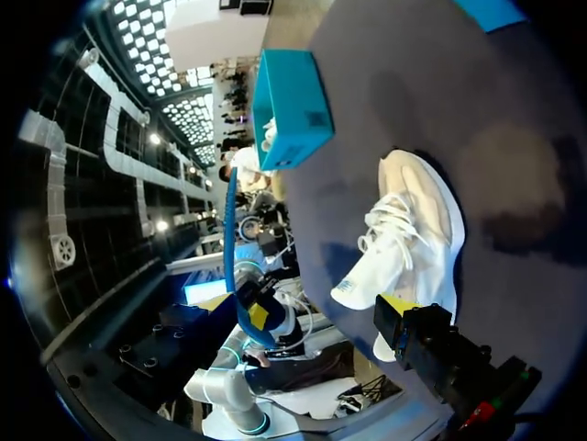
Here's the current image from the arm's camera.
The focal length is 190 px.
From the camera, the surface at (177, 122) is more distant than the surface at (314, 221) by 493.9cm.
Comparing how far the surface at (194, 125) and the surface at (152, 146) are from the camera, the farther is the surface at (194, 125).
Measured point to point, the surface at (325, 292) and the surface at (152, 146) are 770.0cm apart.
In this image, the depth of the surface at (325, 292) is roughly 73.0cm.
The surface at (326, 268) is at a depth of 66.9cm.
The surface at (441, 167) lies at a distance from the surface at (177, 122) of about 861.0cm.
